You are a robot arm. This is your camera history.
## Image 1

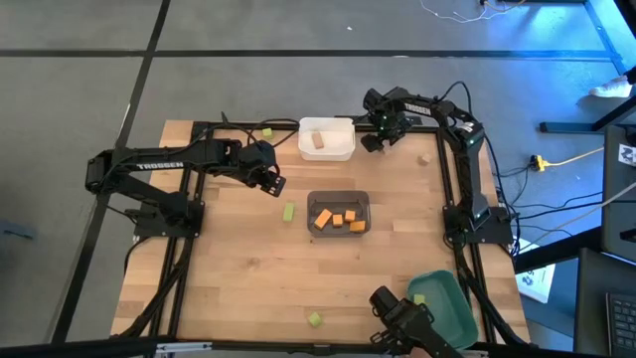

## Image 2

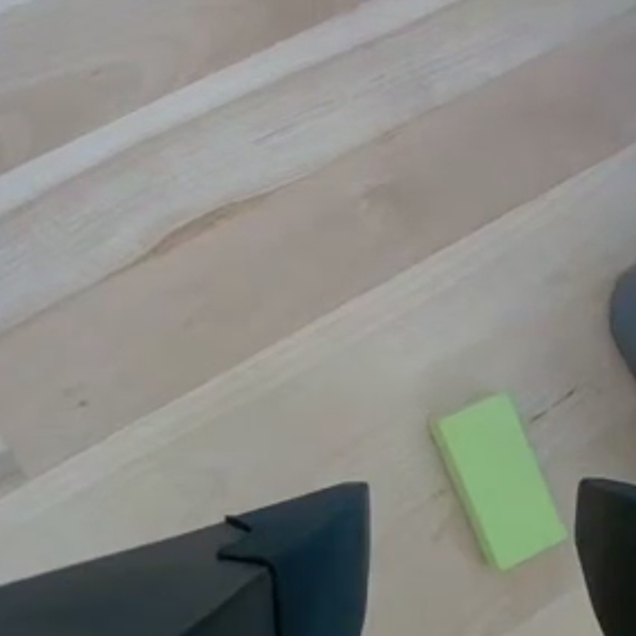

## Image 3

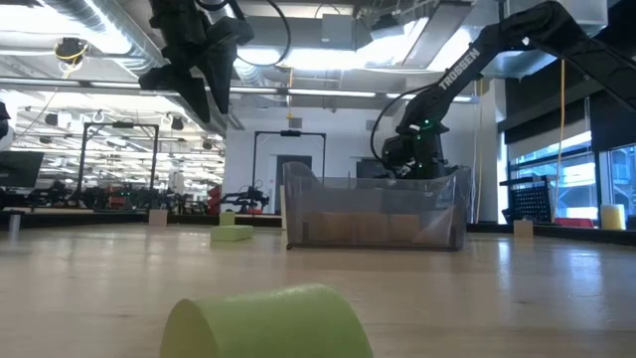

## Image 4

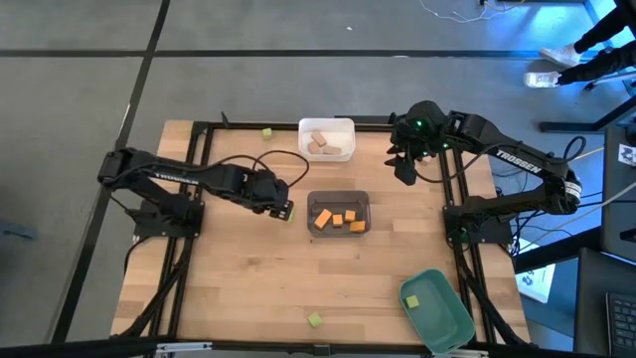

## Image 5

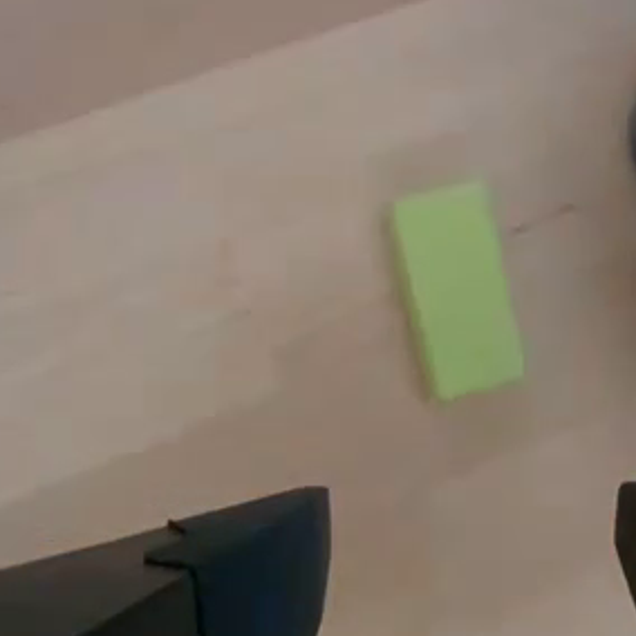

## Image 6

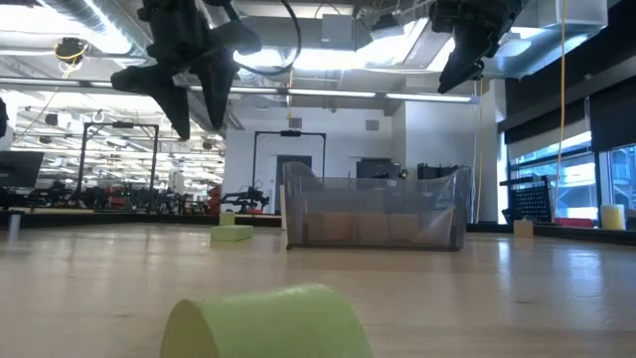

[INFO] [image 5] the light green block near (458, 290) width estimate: 32 millimeters
